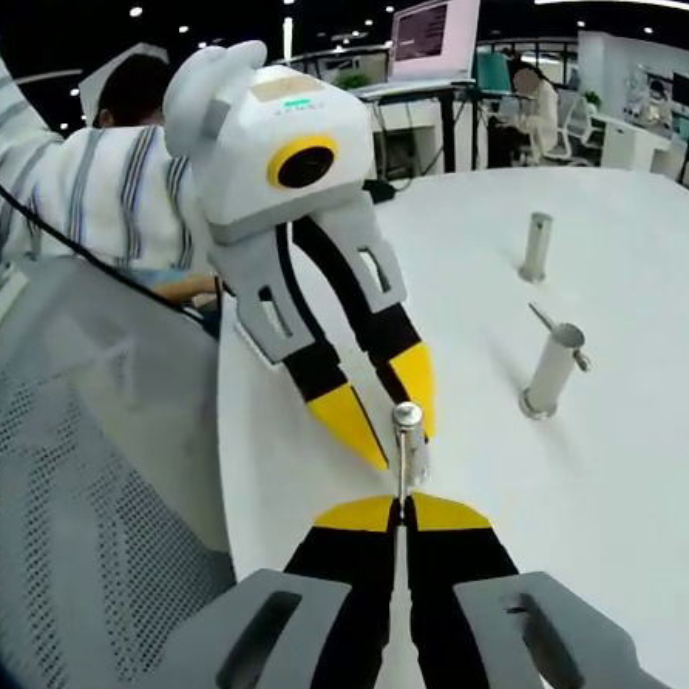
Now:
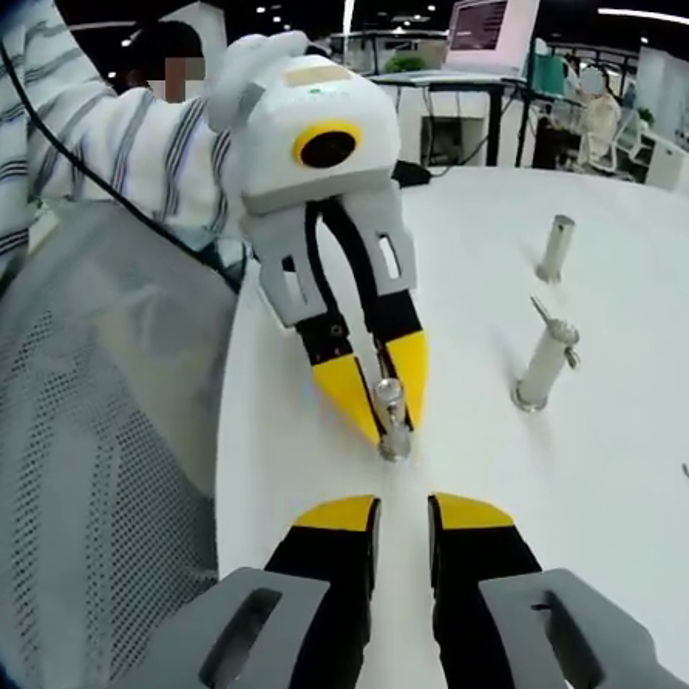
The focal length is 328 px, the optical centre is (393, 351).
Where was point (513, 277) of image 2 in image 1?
[500, 282]
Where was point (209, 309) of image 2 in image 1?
[189, 356]
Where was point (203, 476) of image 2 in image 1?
[212, 534]
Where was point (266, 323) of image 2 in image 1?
[251, 362]
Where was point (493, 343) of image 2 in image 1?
[492, 353]
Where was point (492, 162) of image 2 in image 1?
[450, 169]
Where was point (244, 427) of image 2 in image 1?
[248, 478]
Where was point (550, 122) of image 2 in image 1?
[499, 120]
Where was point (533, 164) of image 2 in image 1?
[489, 164]
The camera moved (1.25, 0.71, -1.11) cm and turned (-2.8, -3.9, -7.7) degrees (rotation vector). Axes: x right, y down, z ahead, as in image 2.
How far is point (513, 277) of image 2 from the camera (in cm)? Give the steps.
Match in image 1: (500, 282)
Lens distortion: too large to triangulate
Depth ~ 28.8 cm
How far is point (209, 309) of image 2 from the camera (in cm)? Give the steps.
Match in image 1: (189, 356)
Lens distortion: too large to triangulate
Depth ~ 25.3 cm
